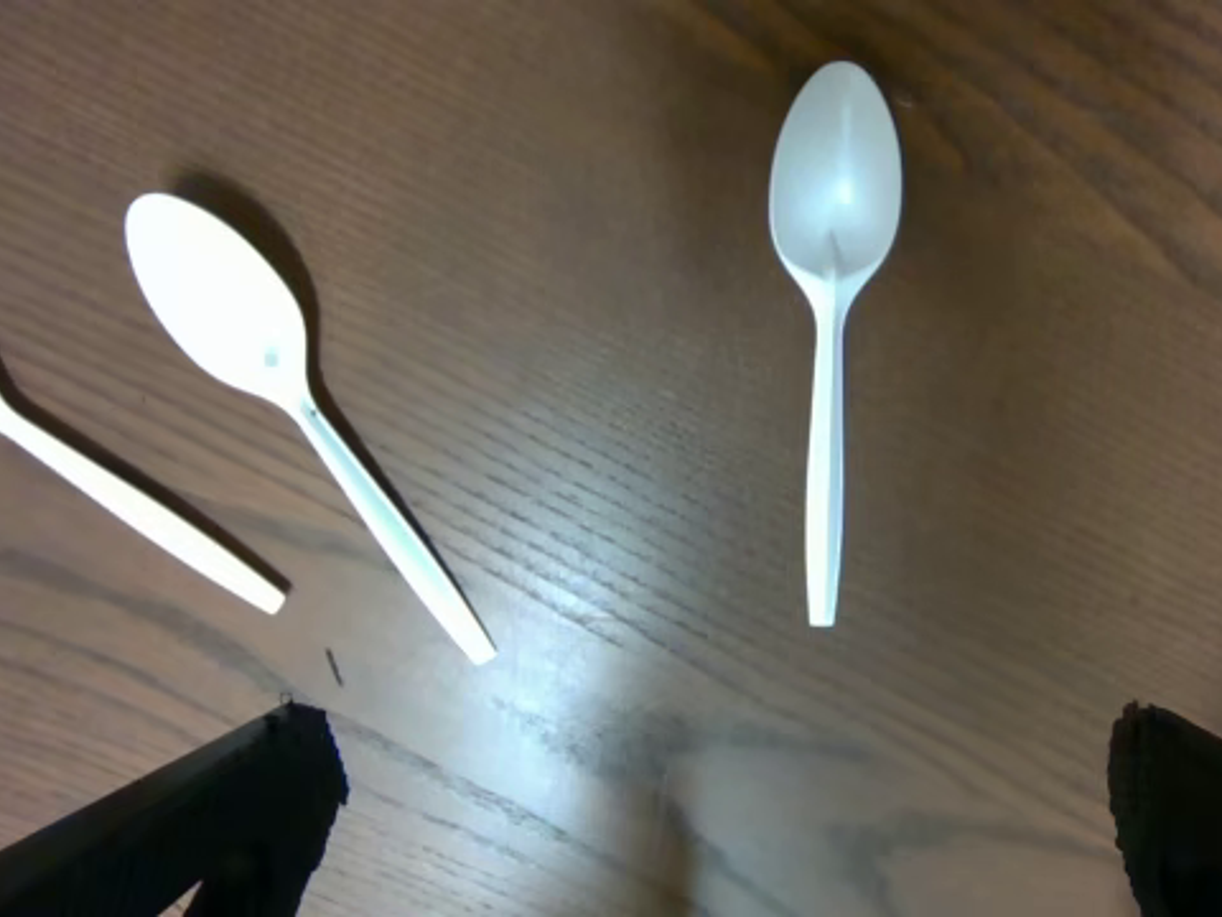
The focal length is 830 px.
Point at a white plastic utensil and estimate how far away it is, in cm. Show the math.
Location: (836, 174)
Edge pixels: (835, 62), (835, 599)
Span in the image = 599 − 62 = 537 px
Physical span ≈ 16.1 cm
Depth = focal length × physical span / span in the image = 830 × 16.1 / 537 = 24.9 cm
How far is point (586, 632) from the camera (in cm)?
27.3
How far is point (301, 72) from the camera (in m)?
0.24
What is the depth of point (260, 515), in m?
0.27
